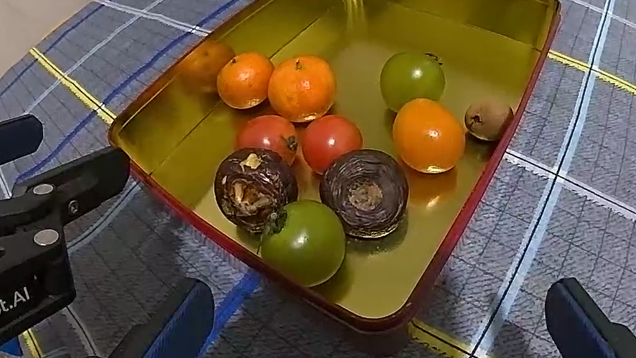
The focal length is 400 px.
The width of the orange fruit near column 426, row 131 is 3.7 cm.
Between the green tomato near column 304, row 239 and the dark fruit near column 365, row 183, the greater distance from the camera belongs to the dark fruit.
